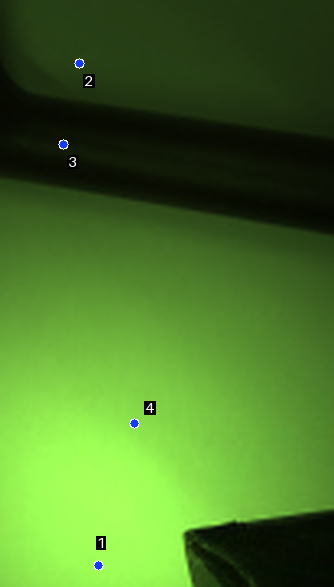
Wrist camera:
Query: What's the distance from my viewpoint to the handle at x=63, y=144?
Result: Approx. 14 cm
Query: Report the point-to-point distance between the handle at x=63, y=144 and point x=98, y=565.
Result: Approx. 10 cm
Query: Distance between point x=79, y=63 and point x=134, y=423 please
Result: Approx. 8 cm
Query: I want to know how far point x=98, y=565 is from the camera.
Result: Approx. 18 cm
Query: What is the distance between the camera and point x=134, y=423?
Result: Approx. 17 cm
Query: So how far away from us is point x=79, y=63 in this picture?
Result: Approx. 15 cm
